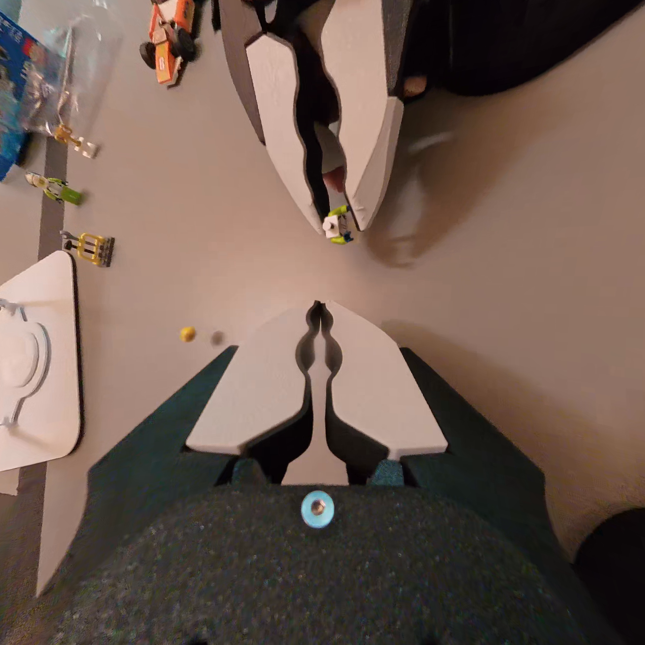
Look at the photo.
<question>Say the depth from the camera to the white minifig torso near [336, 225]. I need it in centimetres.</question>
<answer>Around 14.7 cm.</answer>
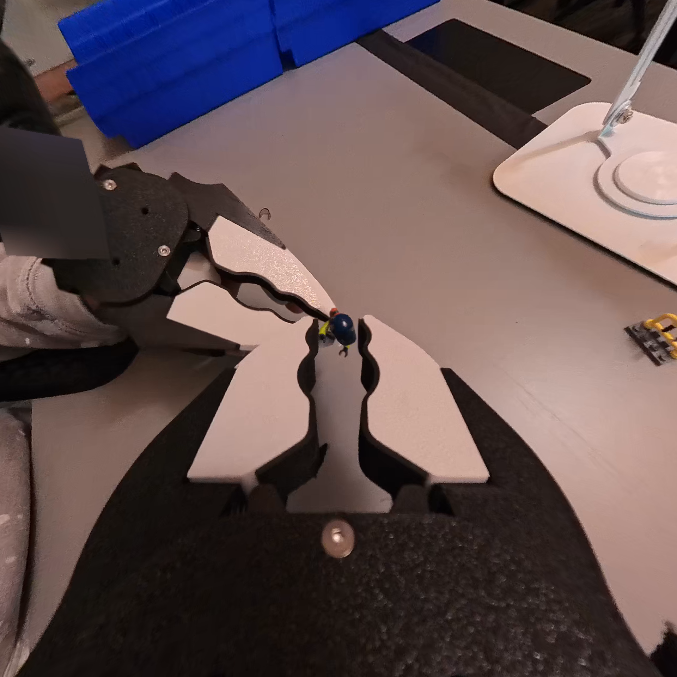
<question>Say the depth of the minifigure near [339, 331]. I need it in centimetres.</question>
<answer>Around 15.4 cm.</answer>
